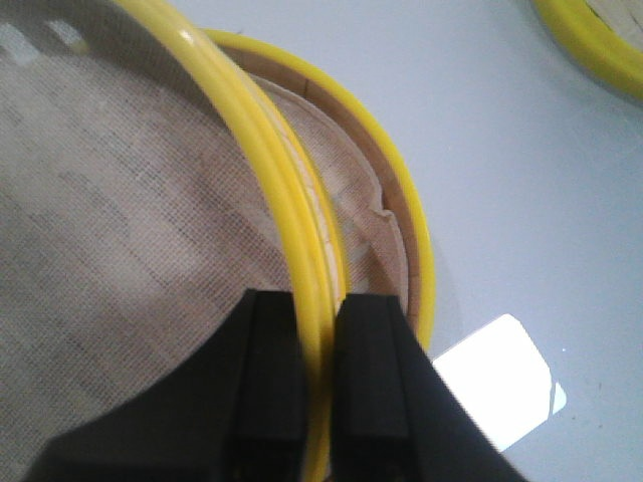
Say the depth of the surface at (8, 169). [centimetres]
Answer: The camera sees the surface at (8, 169) at a depth of 15.1cm.
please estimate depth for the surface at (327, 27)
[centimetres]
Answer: Seen from the camera, the surface at (327, 27) lies at a depth of 29.6cm.
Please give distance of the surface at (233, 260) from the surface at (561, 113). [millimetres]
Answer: The direct distance between the surface at (233, 260) and the surface at (561, 113) works out to 241mm.
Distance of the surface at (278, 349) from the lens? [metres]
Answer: The surface at (278, 349) is at a depth of 0.092m.
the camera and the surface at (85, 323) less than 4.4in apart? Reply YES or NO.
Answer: NO
